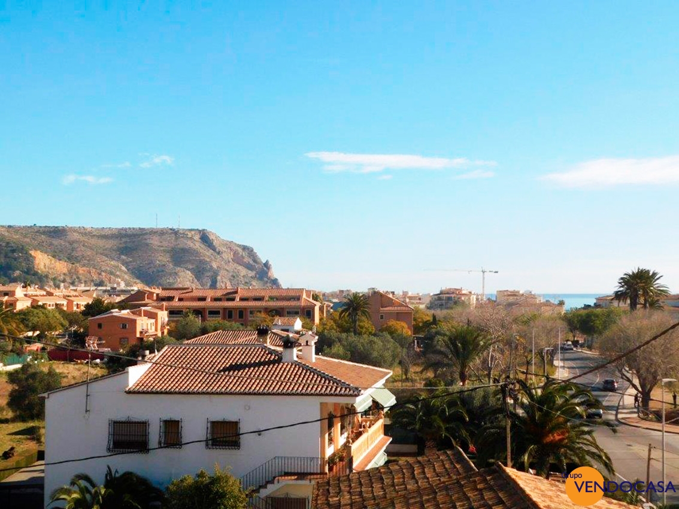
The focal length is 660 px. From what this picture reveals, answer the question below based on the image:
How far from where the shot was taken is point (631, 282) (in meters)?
65.4

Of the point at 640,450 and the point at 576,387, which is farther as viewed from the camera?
the point at 640,450

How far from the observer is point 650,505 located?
57.2 feet

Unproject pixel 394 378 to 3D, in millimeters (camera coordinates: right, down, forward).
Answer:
(4628, 10331, 55094)

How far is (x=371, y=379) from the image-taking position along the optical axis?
23.4 m

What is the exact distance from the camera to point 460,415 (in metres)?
32.3

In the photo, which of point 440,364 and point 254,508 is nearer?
point 254,508

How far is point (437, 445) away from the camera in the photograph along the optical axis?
102 ft

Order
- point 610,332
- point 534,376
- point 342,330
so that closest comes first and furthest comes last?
point 534,376
point 610,332
point 342,330

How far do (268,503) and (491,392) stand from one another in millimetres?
18196

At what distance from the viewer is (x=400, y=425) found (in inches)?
1273

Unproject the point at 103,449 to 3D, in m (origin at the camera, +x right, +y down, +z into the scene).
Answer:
(-6.98, 5.77, 19.53)

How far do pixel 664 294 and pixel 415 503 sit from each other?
2493 inches

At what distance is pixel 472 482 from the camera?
11.8 meters

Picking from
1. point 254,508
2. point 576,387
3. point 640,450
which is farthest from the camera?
point 640,450

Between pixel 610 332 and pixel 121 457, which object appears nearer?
pixel 121 457

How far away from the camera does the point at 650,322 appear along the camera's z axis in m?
54.0

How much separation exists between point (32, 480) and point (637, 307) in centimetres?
6076

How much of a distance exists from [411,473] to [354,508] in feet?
6.38

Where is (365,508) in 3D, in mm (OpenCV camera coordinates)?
(501, 4873, 12672)

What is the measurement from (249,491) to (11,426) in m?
26.8

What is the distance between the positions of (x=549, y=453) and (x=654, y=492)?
8248mm

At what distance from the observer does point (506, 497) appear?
35.0 feet
